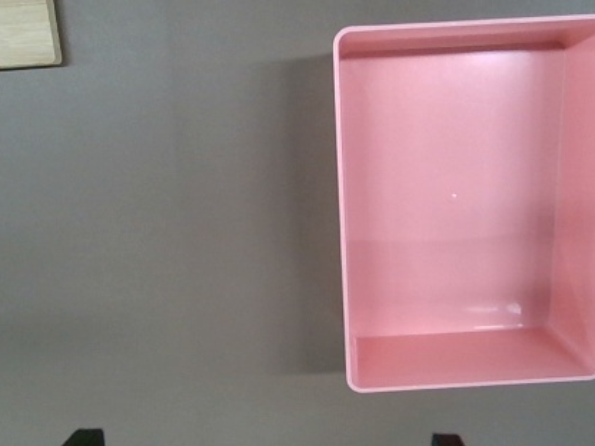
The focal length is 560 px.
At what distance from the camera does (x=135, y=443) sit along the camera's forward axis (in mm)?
640

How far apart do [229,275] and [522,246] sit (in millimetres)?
313

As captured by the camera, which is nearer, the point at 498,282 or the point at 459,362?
the point at 459,362

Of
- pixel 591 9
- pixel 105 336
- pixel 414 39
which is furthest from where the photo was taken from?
pixel 105 336

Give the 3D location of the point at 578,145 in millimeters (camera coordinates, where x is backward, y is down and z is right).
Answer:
(-527, -75, 271)

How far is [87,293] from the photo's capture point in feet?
1.970

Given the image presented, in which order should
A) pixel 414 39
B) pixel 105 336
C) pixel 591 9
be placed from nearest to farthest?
pixel 414 39
pixel 591 9
pixel 105 336

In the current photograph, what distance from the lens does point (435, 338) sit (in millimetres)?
595

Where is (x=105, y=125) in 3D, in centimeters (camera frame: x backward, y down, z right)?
(-56.1, -9.8, -19.3)

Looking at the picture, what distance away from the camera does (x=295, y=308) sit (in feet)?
1.971

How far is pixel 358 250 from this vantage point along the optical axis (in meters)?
0.584

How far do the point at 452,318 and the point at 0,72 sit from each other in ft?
1.733

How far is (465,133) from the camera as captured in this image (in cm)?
55.6

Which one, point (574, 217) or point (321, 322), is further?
point (321, 322)

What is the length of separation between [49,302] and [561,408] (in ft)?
1.930

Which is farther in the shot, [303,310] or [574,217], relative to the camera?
[303,310]

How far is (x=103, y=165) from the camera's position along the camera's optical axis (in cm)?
57.0

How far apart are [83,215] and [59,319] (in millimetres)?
123

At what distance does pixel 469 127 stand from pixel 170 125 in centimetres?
30.0

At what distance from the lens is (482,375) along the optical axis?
0.514m

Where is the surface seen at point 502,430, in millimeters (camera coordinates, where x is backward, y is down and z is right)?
(-629, 243, 239)

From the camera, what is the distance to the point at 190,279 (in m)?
0.595

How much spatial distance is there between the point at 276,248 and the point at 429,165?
180mm
